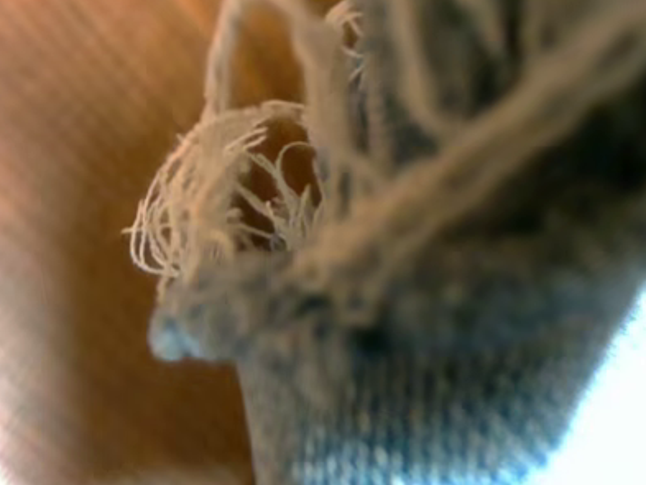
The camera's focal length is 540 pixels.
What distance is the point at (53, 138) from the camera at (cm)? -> 7.8 cm
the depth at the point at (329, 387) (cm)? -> 6.4 cm
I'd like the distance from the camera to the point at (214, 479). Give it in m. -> 0.097 m
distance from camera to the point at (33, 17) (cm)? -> 7.4 cm
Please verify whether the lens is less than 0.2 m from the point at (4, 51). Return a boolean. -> True
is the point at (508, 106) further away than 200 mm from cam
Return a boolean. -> False
